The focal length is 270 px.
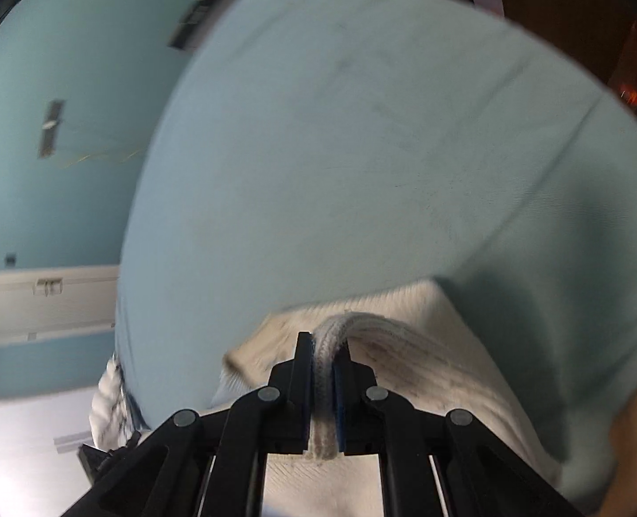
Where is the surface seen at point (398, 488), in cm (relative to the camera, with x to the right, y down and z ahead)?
(1.7, 4.9, 4.1)

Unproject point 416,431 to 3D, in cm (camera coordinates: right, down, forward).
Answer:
(2.5, 4.4, 5.6)

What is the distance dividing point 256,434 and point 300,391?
0.084ft

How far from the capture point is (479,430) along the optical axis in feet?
0.177

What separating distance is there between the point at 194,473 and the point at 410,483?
2.11 inches

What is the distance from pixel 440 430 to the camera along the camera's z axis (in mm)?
60

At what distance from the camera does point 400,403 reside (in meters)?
0.069

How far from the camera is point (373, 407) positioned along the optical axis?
7.0 centimetres

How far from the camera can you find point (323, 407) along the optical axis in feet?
0.286

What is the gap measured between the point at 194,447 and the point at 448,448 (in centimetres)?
6.9

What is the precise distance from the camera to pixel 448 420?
0.196 ft

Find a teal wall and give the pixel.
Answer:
(54, 148)

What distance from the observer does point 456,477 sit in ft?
0.142

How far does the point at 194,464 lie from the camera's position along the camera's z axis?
5.0 cm

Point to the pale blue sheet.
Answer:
(364, 148)

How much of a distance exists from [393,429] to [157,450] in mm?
63
